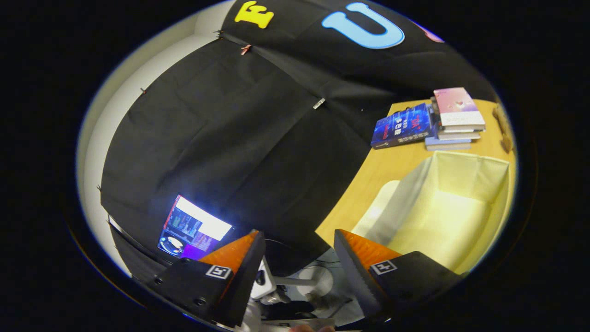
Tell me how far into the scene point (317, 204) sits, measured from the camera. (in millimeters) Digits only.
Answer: 925
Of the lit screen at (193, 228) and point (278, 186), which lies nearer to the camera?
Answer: lit screen at (193, 228)
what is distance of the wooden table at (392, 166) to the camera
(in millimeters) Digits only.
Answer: 472
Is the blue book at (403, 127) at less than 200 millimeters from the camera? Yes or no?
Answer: No.
